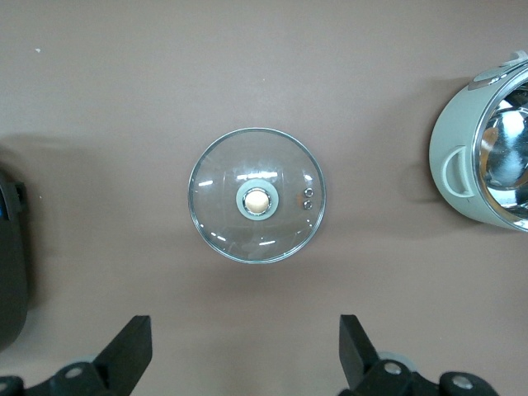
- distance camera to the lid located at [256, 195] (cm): 52.0
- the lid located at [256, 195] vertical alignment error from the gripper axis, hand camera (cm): up by 4.1
